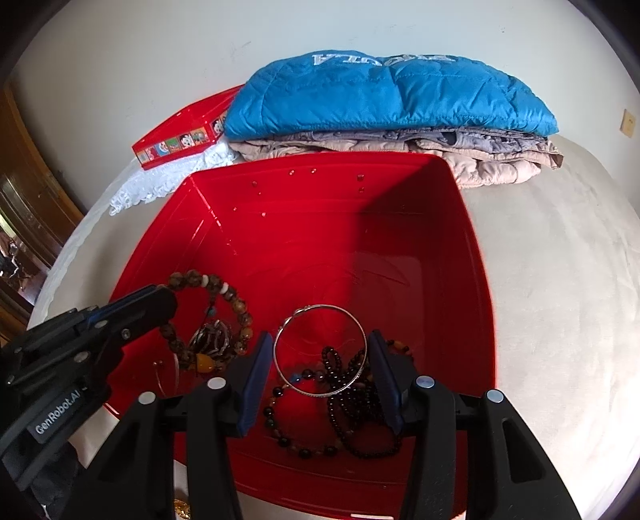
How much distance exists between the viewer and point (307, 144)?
0.926ft

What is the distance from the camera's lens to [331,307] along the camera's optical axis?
181 mm

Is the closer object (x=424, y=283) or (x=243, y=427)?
(x=243, y=427)

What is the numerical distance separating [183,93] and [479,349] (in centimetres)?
78.5

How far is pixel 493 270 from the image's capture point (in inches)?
6.75

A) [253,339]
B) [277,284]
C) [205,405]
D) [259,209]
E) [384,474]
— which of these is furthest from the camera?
[259,209]

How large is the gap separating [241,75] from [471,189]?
0.564 meters

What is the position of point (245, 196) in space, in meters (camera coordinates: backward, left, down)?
(-0.240, 0.077, -0.079)

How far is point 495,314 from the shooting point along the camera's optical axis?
15.1 cm

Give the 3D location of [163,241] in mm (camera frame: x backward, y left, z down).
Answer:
(-197, 147, -29)

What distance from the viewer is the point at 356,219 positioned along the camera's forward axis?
0.228 m

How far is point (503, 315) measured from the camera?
149mm

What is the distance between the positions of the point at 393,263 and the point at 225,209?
0.191 meters

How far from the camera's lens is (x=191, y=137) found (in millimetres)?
342

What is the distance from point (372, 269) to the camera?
0.195 m

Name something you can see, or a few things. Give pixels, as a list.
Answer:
- silver bangle (320, 350)

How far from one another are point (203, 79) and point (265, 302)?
24.71 inches

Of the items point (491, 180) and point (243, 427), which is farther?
point (491, 180)
